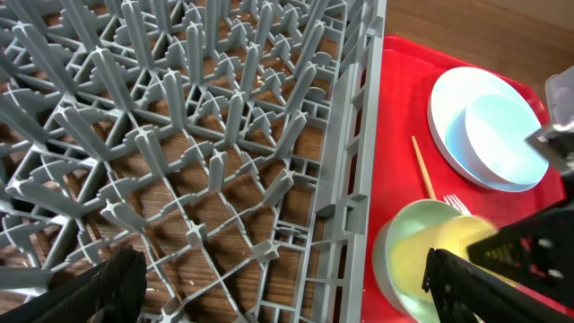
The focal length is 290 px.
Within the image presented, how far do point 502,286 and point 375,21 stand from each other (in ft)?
0.935

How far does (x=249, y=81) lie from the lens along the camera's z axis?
280 mm

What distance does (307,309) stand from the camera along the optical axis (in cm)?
26.5

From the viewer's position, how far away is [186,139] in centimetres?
29.5

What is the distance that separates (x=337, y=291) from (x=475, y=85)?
375 millimetres

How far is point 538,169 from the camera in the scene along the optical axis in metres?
0.364

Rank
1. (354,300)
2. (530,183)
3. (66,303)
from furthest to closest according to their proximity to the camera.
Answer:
(530,183) > (354,300) > (66,303)

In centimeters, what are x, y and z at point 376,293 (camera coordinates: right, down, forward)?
(8.9, 13.2, 29.1)

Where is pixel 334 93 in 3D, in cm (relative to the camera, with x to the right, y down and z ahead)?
(5.5, -8.1, 34.2)

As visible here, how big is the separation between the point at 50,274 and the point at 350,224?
231mm

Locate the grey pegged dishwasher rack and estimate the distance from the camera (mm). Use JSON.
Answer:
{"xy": [224, 135], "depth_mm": 278}

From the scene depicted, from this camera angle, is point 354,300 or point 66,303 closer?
point 66,303

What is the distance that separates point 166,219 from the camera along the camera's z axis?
0.873 ft

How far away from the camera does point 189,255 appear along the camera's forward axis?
10.24 inches

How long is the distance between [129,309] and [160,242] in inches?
7.36

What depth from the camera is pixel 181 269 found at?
255mm

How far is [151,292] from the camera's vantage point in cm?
24.3

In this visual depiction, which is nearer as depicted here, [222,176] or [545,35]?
[222,176]
